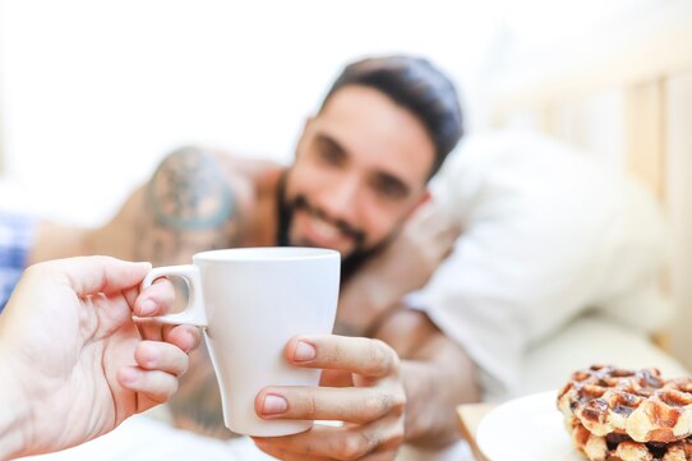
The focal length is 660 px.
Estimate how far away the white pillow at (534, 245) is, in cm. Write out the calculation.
Endpoints: (505, 131), (505, 391)
True span: about 25.7 cm
Apparent span = 391 - 131 = 260 px
Distance = focal length * true span / apparent span = 660 * 25.7 / 260 = 65.2 cm
